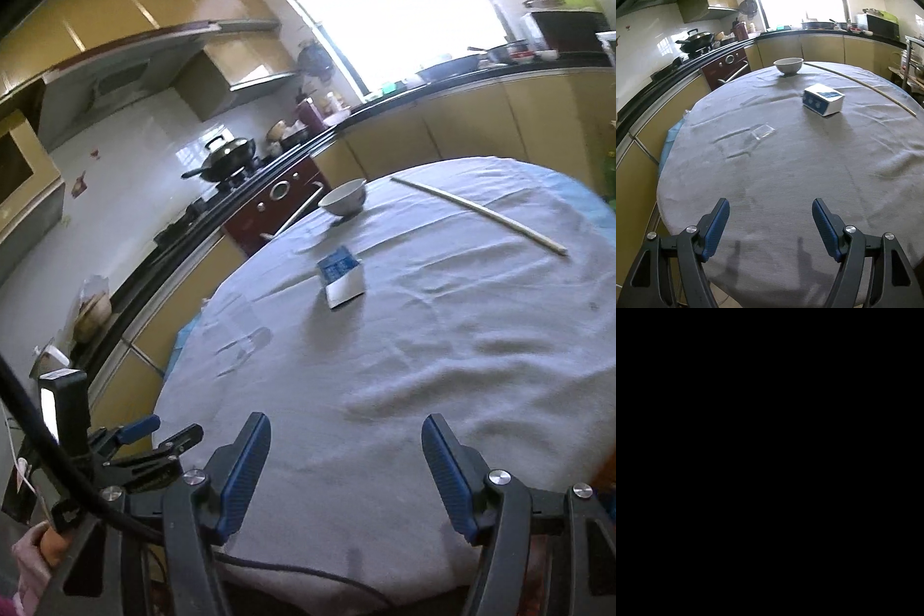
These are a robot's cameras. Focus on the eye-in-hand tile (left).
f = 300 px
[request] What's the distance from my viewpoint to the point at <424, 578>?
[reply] 13 cm
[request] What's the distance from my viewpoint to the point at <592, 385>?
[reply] 14 cm
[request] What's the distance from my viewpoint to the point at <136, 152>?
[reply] 116 cm
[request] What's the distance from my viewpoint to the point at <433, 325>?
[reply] 29 cm
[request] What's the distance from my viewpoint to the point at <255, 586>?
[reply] 18 cm
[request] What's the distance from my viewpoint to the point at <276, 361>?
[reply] 41 cm
